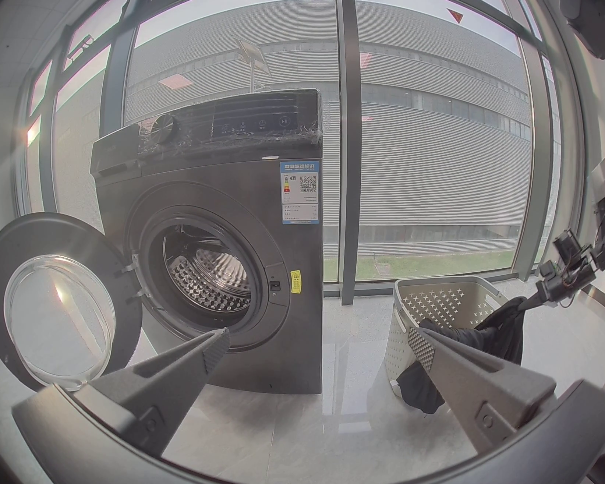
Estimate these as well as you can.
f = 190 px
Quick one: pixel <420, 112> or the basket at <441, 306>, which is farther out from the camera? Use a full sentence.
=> Of the pair the basket at <441, 306> and pixel <420, 112>, the one farther out is pixel <420, 112>.
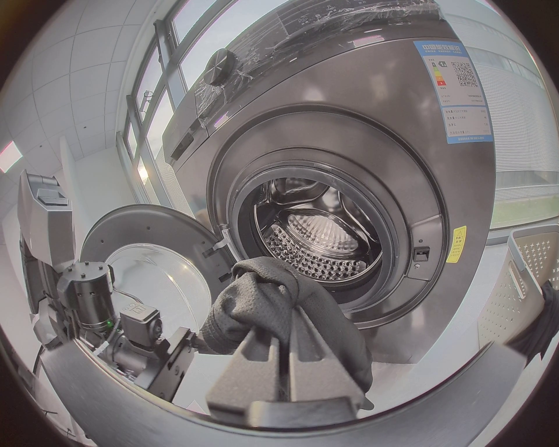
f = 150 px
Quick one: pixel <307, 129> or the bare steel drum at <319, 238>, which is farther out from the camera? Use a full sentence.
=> Of the pair the bare steel drum at <319, 238> and pixel <307, 129>, the one farther out is the bare steel drum at <319, 238>.
